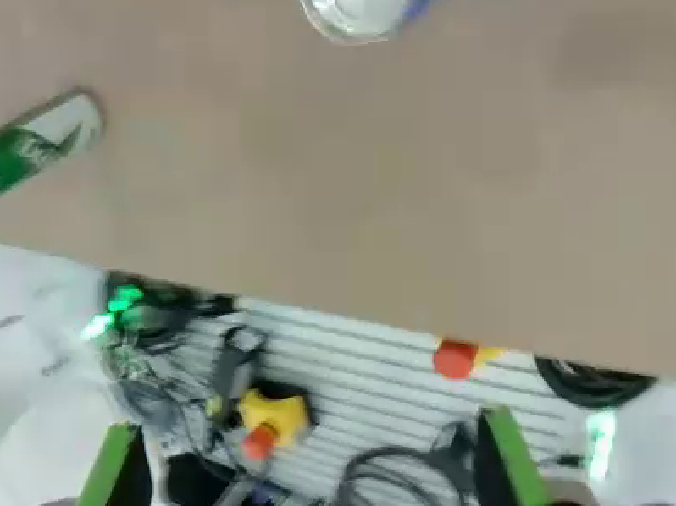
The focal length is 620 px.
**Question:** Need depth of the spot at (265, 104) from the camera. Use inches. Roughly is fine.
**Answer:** It's roughly 16 inches from the lens.

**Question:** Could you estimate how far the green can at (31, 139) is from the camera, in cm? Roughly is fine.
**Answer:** Close to 44 centimetres.

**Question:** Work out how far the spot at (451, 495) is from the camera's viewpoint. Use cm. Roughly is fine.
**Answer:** The depth is 72 centimetres.

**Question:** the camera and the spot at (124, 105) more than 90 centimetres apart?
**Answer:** nope

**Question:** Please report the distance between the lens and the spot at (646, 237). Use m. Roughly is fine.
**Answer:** Maybe 0.35 metres.

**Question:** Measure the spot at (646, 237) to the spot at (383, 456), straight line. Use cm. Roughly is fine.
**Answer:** roughly 51 centimetres

